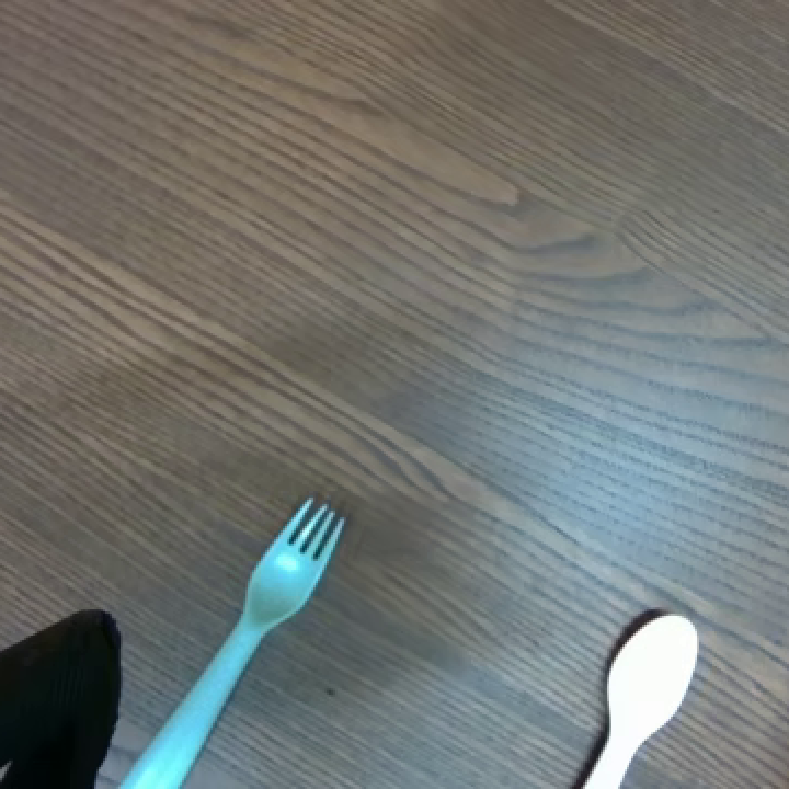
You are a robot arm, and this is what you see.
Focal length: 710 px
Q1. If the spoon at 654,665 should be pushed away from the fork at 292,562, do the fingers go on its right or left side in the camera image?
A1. left

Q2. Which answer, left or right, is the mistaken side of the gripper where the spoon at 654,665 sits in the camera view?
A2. left

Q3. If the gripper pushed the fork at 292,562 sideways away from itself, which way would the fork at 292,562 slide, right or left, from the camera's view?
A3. left

